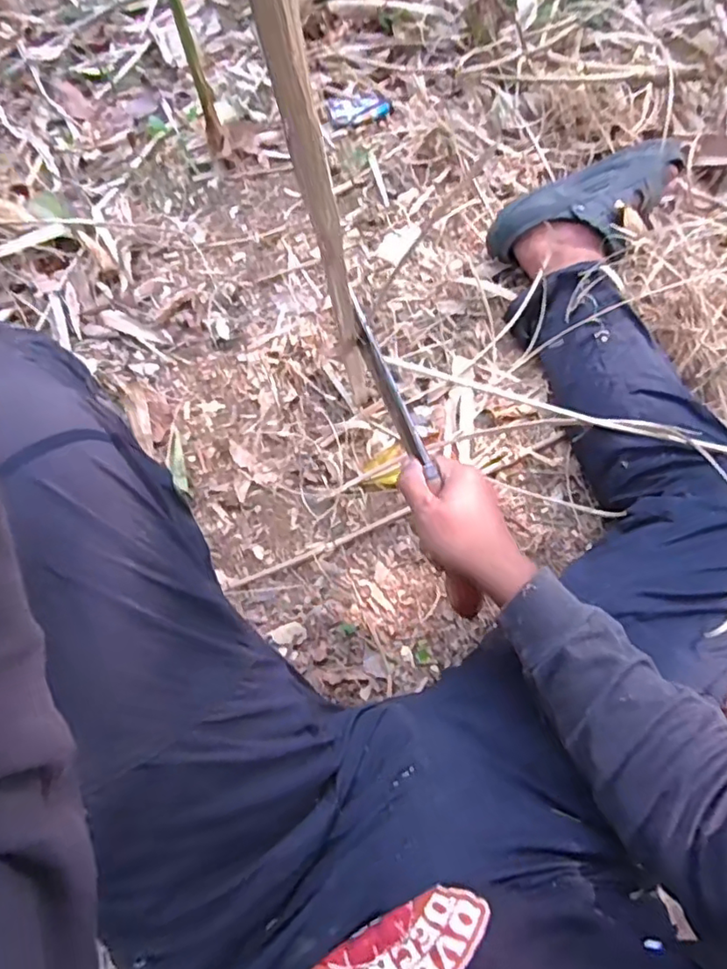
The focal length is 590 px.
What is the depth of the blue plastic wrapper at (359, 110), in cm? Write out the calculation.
Edges: (327, 113), (392, 108)
Real size ≈ 10.5 cm
Size in the image = sqrt((392 - 327)^2 + (113 - 108)^2) = 65 px
Distance from the camera = focal length * real size / size in the image = 590 * 10.5 / 65 = 95.3 cm
